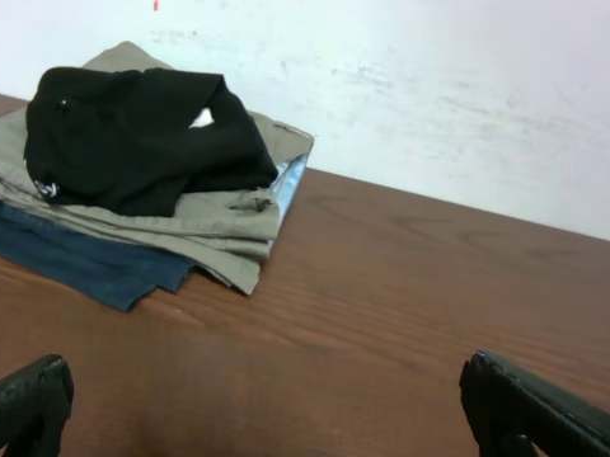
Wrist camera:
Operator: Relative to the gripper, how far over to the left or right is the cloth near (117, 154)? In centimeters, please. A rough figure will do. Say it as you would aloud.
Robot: left by twelve centimetres
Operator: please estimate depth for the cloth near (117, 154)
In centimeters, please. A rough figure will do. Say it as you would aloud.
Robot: thirty-three centimetres
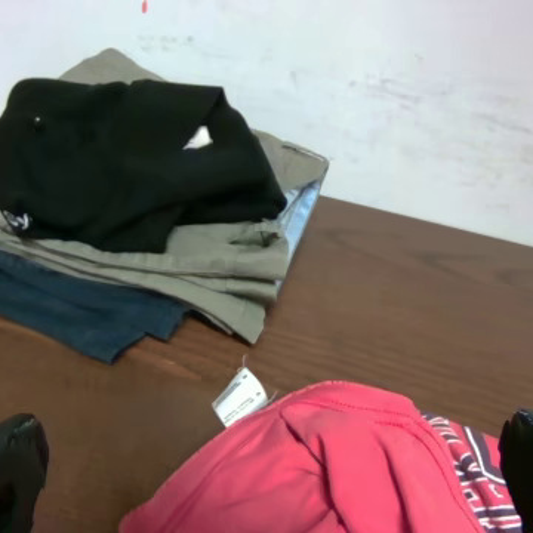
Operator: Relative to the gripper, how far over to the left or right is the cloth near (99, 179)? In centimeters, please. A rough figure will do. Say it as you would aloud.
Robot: left by twelve centimetres
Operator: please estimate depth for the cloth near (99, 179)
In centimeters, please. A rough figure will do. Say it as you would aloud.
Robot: thirty-three centimetres
